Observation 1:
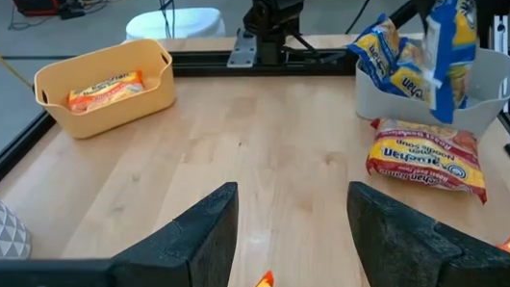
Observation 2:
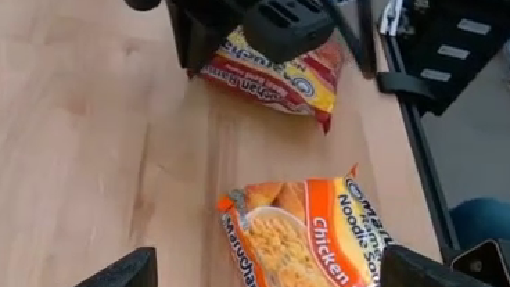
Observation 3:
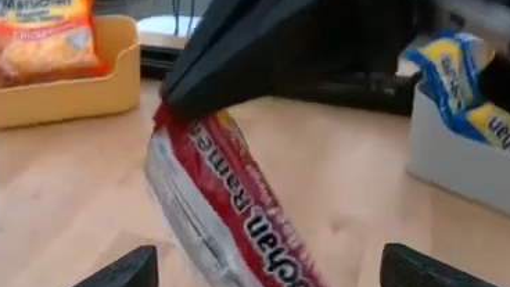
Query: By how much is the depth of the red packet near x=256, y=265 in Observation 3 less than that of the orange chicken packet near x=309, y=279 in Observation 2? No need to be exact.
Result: 4 in
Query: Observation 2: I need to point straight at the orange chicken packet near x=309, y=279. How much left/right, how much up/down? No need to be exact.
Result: right by 1 in, then down by 3 in
